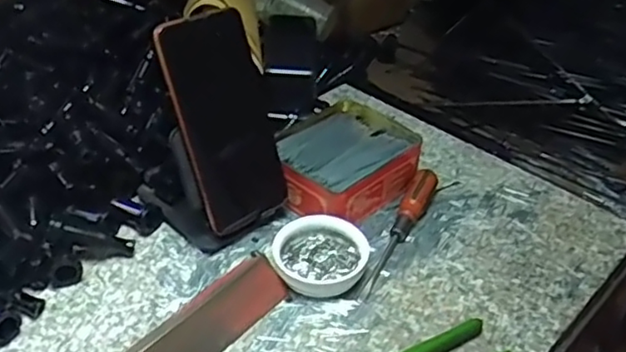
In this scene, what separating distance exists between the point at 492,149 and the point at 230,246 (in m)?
0.301

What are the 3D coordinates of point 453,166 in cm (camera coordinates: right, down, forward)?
(13.9, -1.0, 64.1)

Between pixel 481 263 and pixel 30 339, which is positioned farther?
pixel 481 263

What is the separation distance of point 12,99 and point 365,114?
32.3 centimetres

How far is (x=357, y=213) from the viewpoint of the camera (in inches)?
22.21

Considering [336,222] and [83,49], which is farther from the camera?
[83,49]

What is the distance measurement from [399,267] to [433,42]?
372 mm

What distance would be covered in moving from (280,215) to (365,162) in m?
0.089

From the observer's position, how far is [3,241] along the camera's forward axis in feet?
1.615

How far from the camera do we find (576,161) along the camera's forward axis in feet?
2.280

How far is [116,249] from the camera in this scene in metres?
0.517

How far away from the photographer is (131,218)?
554 mm

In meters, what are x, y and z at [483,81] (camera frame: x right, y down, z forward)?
(0.201, -0.112, 0.766)

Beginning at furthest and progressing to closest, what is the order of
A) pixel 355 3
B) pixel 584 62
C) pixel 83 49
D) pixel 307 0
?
pixel 355 3 → pixel 307 0 → pixel 584 62 → pixel 83 49

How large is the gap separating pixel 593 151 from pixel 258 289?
41.7 cm

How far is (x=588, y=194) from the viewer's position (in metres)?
0.647

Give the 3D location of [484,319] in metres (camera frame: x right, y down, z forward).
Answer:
(0.128, 0.108, 0.484)

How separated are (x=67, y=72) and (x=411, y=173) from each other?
34.3 cm

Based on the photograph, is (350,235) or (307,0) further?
(307,0)

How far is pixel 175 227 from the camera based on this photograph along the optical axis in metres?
0.549

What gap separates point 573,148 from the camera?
2.309 feet

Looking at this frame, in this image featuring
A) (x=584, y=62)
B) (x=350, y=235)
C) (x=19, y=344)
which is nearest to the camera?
(x=19, y=344)

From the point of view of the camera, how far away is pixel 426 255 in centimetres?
53.8
